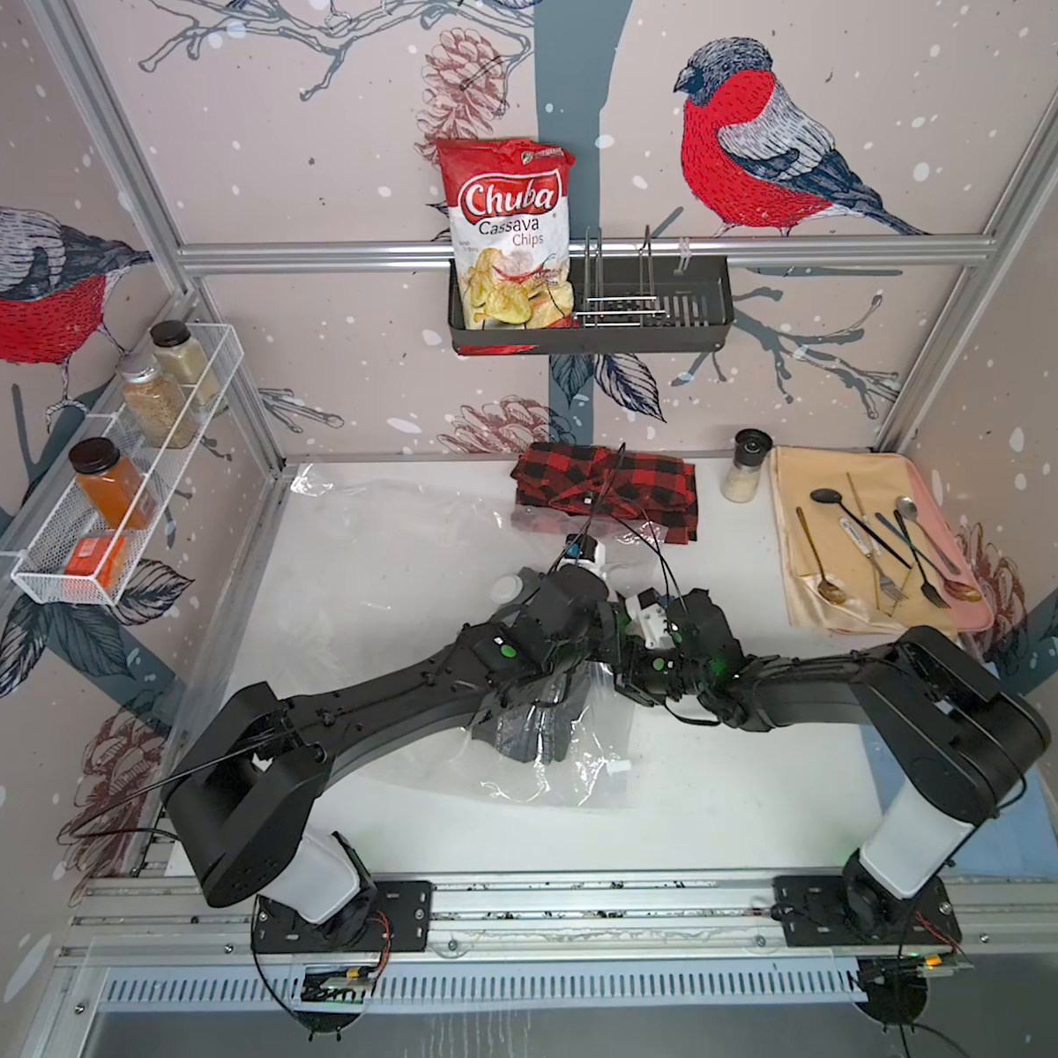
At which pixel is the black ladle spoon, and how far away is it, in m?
(825, 496), 1.156 m
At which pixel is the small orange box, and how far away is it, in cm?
(93, 555), 68.7 cm
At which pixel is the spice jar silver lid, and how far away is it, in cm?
(160, 406), 76.9 cm
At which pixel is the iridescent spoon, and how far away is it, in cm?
(957, 589), 101.9 cm
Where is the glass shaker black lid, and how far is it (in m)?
(744, 479), 1.139 m
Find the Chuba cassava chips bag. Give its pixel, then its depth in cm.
(513, 231), 82.6 cm
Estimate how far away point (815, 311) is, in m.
1.088
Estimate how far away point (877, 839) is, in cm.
62.1
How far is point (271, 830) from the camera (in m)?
0.419
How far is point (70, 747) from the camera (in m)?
0.781
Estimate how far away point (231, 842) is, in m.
0.425
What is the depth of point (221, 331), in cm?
89.9
